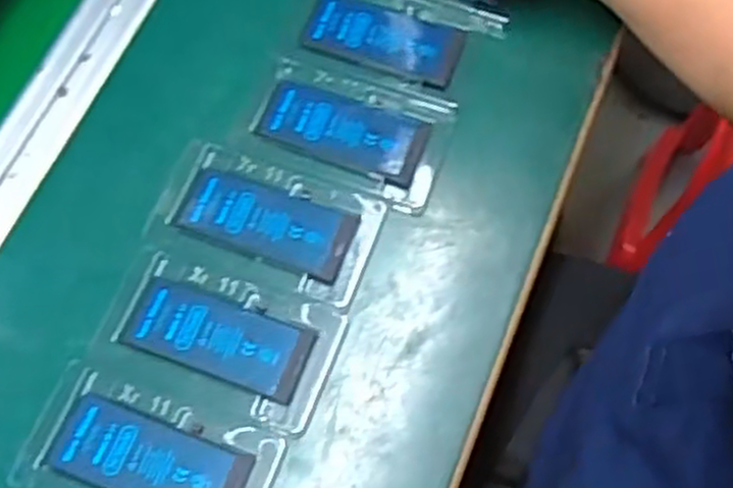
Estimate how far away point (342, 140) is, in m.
0.496
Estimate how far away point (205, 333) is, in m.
0.447
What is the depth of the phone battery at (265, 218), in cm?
47.5
